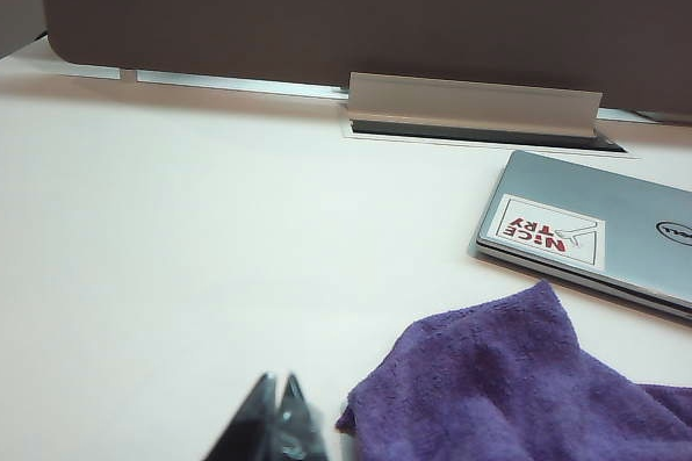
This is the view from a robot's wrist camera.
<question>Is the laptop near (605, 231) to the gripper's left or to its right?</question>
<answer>right</answer>
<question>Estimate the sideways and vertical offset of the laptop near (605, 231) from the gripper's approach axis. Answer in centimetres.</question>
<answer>24.7 centimetres right and 18.2 centimetres down</answer>
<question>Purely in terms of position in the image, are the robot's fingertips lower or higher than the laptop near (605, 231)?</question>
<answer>lower</answer>
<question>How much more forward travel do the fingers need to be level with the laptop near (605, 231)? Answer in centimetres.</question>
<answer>32.3 centimetres</answer>
